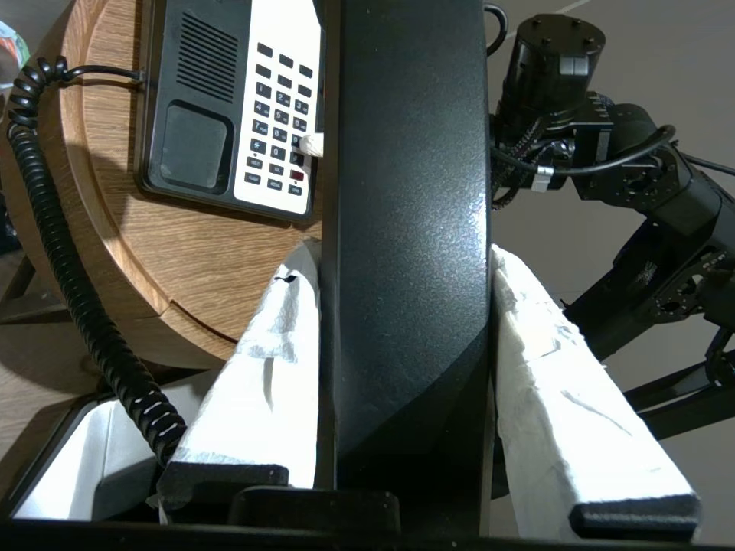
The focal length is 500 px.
I'd like the distance from the camera to point column 289, row 21. Measure in centimeters. Round it. Just the number.

43

I'd like the distance from the camera to point column 204, row 256. Measure in centimeters. Round it. Just the number.

39

I'd like the distance from the camera to the phone handset at column 407, row 153. Measure in centimeters. Round it. Just the number.

10

